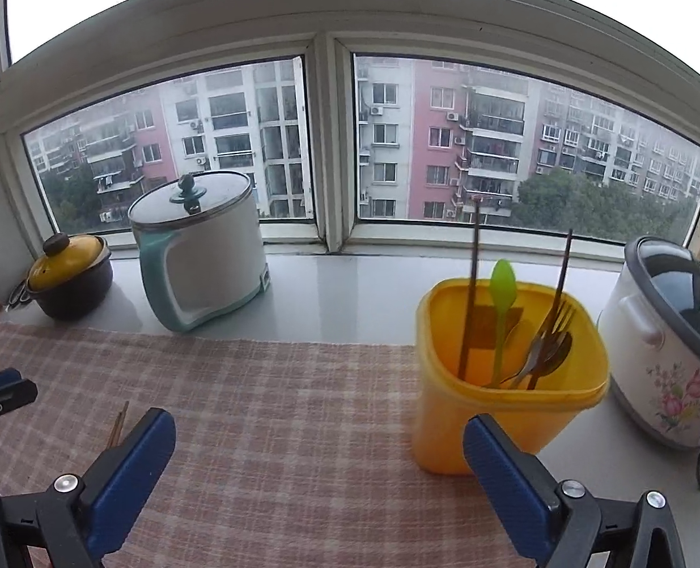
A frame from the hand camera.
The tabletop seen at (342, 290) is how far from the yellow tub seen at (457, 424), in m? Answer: 0.301
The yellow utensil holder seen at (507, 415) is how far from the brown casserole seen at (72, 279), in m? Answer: 0.551
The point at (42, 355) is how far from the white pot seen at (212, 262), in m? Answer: 0.321
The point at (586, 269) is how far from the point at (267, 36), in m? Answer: 0.646
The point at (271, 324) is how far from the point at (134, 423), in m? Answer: 0.208
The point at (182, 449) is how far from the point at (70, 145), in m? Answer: 0.627
